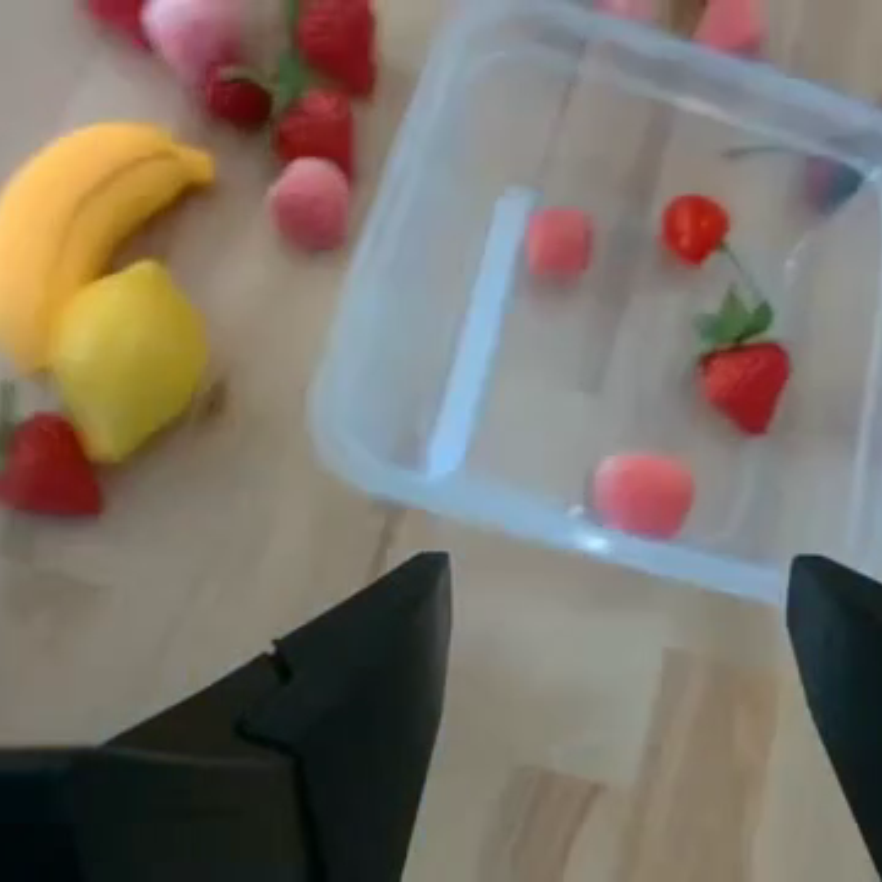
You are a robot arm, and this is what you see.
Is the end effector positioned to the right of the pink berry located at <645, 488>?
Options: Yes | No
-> No
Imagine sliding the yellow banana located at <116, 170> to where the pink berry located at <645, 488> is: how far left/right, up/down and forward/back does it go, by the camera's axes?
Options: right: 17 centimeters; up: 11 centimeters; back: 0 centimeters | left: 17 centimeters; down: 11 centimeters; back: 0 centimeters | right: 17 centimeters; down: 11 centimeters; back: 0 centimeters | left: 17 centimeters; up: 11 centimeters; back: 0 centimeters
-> right: 17 centimeters; down: 11 centimeters; back: 0 centimeters
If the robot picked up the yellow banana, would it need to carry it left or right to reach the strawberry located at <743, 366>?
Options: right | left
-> right
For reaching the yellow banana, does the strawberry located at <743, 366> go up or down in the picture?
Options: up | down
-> up
